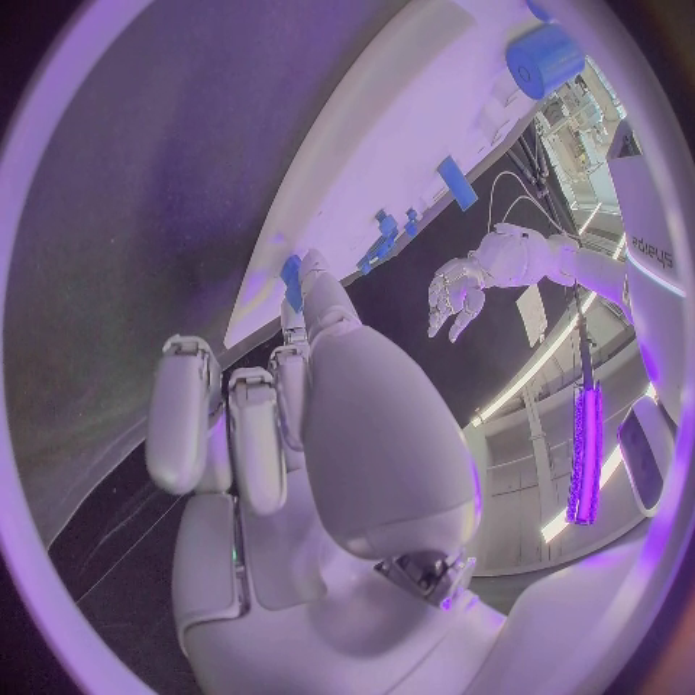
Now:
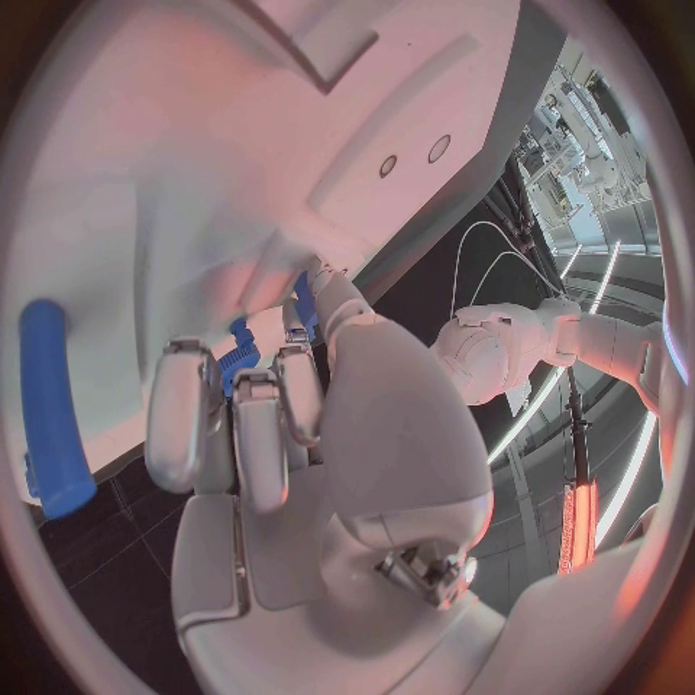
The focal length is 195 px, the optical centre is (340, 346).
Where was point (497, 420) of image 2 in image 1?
[514, 353]
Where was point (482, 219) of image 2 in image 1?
[506, 169]
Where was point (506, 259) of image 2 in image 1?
[522, 203]
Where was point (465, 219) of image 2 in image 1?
[491, 168]
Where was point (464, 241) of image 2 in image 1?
[490, 184]
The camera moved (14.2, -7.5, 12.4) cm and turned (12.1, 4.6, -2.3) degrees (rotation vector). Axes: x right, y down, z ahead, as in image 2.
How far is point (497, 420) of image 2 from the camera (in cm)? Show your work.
Match in image 1: (514, 353)
Lens distortion: too large to triangulate
Depth by eye ~ 90.9 cm
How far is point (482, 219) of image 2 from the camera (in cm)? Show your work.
Match in image 1: (506, 169)
Lens distortion: too large to triangulate
Depth by eye ~ 48.3 cm
